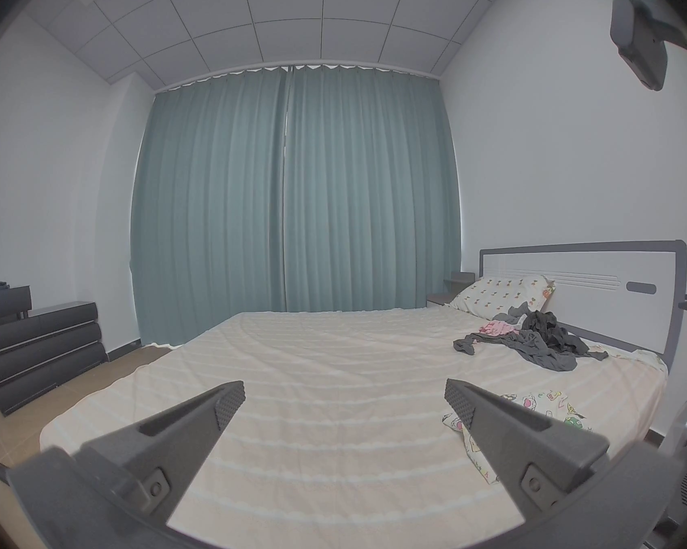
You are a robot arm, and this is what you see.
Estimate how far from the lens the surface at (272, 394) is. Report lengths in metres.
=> 0.52 meters
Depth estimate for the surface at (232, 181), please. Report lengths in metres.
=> 1.66 meters
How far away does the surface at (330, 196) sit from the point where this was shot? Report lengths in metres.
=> 1.77 meters
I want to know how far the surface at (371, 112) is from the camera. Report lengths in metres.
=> 1.77 meters
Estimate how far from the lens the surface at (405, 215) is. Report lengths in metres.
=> 1.84 meters
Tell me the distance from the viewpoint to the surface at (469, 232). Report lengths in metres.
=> 1.77 meters
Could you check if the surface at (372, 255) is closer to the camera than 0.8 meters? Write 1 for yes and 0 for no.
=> 0
